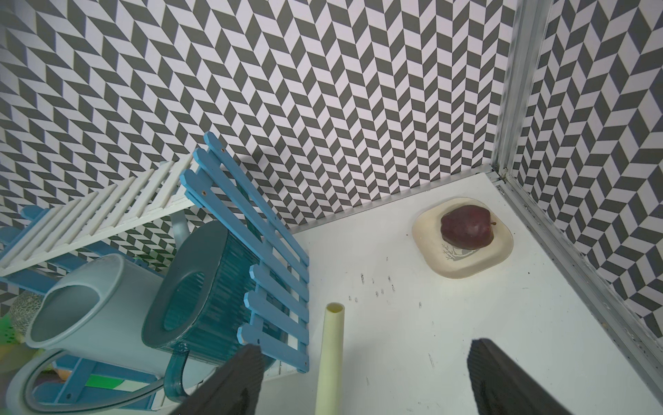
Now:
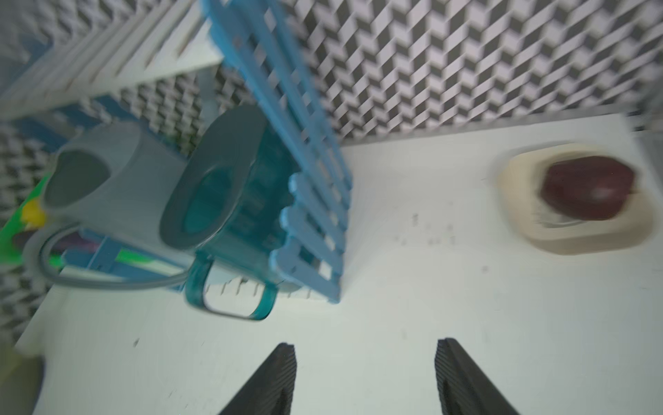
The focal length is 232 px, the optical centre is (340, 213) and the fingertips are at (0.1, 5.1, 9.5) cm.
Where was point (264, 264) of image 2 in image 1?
[235, 347]
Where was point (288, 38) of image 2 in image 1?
[238, 175]
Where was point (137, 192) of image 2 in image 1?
[121, 310]
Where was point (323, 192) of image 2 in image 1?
[281, 275]
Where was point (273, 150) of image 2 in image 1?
[234, 251]
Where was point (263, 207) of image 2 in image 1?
[230, 296]
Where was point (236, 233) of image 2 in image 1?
[208, 322]
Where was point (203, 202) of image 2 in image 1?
[178, 304]
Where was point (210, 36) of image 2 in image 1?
[186, 195]
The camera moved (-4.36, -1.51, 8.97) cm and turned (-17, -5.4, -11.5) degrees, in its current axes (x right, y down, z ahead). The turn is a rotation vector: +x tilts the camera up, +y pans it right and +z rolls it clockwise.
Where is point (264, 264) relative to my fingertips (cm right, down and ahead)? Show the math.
In image 1: (235, 347)
Lens distortion: small, but non-square pixels can throw off triangulation
Depth by eye ≈ 25.9 cm
Right of the camera ≈ -8.6 cm
Down from the camera ≈ 5.3 cm
From the fingertips = (right, down, depth) − fingertips = (-8.6, 5.3, 25.9) − (0.1, 5.1, 9.5) = (-8.7, 0.2, 16.4) cm
If I closed now, would that point be between the fingertips? no
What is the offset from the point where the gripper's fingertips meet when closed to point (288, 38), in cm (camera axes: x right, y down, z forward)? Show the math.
In image 1: (238, 175)
Lens distortion: small, but non-square pixels can throw off triangulation
Depth by eye ≈ 22.6 cm
Right of the camera ≈ -5.1 cm
Down from the camera ≈ -15.9 cm
From the fingertips = (right, down, depth) − fingertips = (-5.1, -15.9, 22.6) − (0.1, 5.1, 9.5) = (-5.2, -21.0, 13.1) cm
If I closed now, would that point be between the fingertips? no
